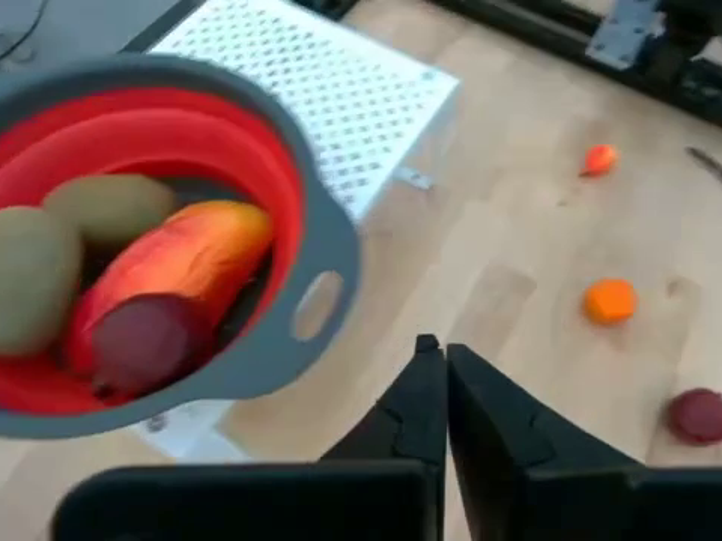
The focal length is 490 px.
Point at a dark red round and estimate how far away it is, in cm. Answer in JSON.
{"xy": [142, 341], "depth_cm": 19.1}
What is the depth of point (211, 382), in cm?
18.9
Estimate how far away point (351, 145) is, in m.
0.342
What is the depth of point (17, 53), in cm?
167.4
